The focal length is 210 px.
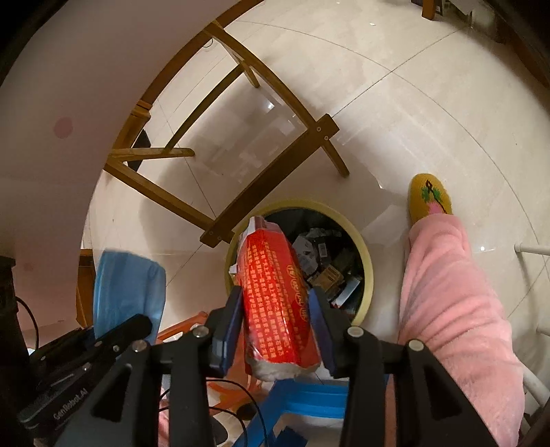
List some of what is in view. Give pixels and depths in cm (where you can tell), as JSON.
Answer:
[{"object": "blue plastic stool", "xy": [309, 399], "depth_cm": 34.4}, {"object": "pink fleece trouser leg", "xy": [457, 309]}, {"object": "round waste bin", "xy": [368, 272], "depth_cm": 24.4}, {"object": "yellow slipper", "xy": [430, 199], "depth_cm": 35.8}, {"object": "red printed wrapper", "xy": [275, 292], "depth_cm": 10.8}, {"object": "tiled floor", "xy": [395, 103], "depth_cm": 43.3}]

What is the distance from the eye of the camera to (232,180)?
2.184 ft

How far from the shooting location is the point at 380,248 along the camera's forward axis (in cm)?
45.4

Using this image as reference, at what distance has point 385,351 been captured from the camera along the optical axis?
0.069m

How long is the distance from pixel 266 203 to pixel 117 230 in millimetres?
1150

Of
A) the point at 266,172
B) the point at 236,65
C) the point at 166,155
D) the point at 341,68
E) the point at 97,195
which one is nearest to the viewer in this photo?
the point at 266,172

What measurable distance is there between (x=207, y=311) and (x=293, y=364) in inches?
26.70

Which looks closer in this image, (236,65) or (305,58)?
(305,58)

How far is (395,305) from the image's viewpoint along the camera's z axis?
427 mm

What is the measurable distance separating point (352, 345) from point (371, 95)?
64.6cm

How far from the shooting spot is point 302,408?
325mm

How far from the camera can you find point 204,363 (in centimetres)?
6.6

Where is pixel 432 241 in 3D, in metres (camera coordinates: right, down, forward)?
(0.264, 0.010, 0.285)

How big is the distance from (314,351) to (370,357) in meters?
0.042

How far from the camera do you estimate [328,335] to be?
8.0 cm

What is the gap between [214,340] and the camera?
7.5 centimetres

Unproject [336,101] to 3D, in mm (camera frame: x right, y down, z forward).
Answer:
(176, -397, 512)

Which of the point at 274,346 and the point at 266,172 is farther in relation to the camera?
the point at 266,172
